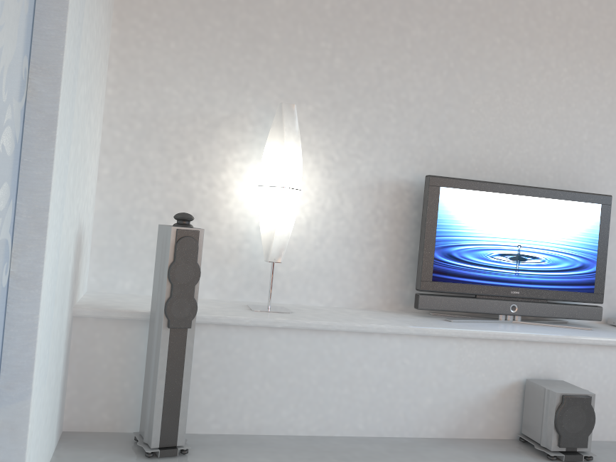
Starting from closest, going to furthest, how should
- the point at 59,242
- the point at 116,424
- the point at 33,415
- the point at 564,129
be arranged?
1. the point at 33,415
2. the point at 59,242
3. the point at 116,424
4. the point at 564,129

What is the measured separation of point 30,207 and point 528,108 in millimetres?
3561

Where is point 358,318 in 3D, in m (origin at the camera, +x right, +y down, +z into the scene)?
(0.30, 0.52, 3.79)

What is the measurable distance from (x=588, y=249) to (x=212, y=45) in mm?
2873

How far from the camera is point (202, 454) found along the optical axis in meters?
3.13

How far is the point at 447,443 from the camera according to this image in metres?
3.67

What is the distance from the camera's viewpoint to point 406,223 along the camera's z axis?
4307mm

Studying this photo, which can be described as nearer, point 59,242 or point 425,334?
point 59,242

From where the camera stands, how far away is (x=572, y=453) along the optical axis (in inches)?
141

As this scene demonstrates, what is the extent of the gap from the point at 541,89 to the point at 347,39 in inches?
57.7

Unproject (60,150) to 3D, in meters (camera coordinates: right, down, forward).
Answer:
(-0.92, -0.30, 2.32)

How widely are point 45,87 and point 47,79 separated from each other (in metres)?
0.03

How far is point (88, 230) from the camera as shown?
359cm

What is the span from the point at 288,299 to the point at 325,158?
96 cm

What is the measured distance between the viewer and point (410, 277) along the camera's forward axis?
433cm

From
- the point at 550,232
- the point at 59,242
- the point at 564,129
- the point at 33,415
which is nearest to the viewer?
the point at 33,415

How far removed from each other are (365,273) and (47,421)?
2233 millimetres

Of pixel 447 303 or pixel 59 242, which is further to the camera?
pixel 447 303

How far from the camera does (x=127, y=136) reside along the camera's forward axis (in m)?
3.85

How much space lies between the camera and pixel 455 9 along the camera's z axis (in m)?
4.34

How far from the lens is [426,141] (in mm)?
4323

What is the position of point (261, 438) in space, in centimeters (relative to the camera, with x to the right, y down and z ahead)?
(-25, 113, 344)
